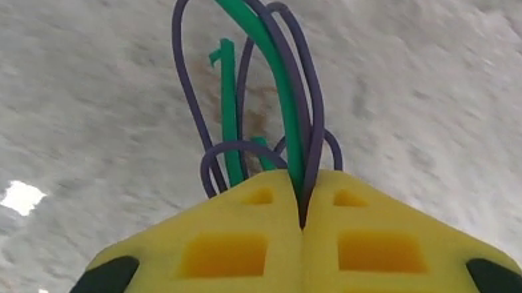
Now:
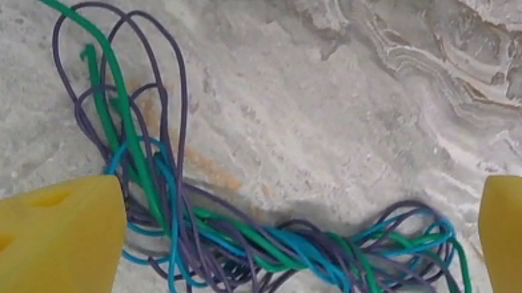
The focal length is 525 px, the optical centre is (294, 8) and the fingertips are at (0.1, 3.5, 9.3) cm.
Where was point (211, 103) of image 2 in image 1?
[360, 135]
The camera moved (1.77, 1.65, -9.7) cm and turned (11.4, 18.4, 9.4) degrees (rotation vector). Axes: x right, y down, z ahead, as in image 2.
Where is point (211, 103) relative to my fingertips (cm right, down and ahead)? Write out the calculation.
In image 1: (360, 135)
Lens distortion: small
Without the rotation = (360, 135) rotated by (-11.4, -18.4, -9.4) degrees = (219, 255)
Disparity in y = 255 - 103 = 152 px
Pixels from centre = 255 - 8 = 247 px
Depth = (focal length * move down - pixels from centre * move ahead) / disparity = (525 * 1.65 - 247 * (-9.7)) / 152 = (866.25 - (-2395.9)) / 152 = 3262.15 / 152 = 21.5 cm
Right of the camera = (x - centre x) * depth / focal length = (211 - 294) * 21.5 / 525 = -3.4 cm
Down from the camera = (y - centre y) * depth / focal length = (103 - 8) * 21.5 / 525 = 3.9 cm
Offset = (right, down, depth) - fingertips = (-3.4, 3.9, 21.5) - (0.1, 3.5, 9.3) = (-3.5, 0.4, 12.2) cm
Is that point where the fingertips would close? no
